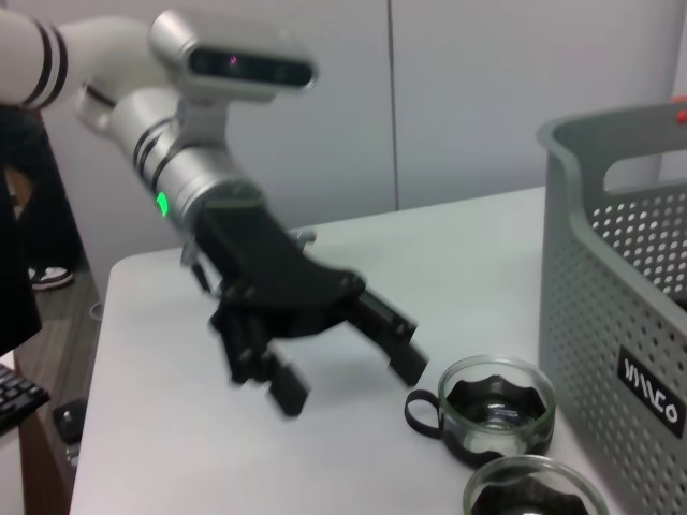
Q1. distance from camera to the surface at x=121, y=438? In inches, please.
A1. 18.8

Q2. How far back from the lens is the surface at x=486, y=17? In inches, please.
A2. 28.5

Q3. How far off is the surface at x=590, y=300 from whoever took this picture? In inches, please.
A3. 15.6

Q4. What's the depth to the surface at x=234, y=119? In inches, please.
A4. 28.8

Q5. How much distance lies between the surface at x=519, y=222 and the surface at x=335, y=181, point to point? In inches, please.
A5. 8.7

